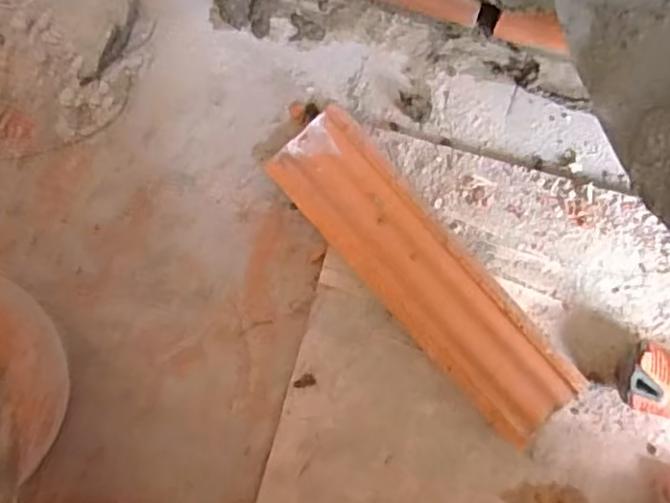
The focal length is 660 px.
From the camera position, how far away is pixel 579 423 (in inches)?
15.86

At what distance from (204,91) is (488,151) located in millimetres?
188

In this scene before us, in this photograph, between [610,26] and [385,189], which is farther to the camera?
[385,189]

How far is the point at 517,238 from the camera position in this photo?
406 mm

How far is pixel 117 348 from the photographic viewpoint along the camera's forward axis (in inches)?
17.74

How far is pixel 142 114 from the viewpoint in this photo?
439 mm

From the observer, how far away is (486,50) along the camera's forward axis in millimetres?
416

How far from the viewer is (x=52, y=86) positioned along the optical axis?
444 mm

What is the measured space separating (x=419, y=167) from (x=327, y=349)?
0.128 meters

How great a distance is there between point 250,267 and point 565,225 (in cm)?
20.3

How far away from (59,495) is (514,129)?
391 millimetres

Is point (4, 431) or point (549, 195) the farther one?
point (549, 195)

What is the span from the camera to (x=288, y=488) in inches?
16.81

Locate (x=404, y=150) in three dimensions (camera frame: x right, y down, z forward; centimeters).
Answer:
(4.3, -6.3, 41.0)

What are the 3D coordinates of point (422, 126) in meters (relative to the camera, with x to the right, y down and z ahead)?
(0.056, -0.080, 0.419)

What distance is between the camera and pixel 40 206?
0.451 meters

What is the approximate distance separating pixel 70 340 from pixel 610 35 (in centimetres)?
38.2

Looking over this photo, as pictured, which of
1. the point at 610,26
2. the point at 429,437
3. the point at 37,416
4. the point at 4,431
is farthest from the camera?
the point at 429,437

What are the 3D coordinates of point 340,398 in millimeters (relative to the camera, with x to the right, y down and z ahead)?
(3, 94, 420)

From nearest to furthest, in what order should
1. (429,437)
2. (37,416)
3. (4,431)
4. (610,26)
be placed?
(4,431) < (610,26) < (37,416) < (429,437)

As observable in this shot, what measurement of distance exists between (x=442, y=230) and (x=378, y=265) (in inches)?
1.73

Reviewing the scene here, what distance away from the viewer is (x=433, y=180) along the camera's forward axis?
0.407 metres
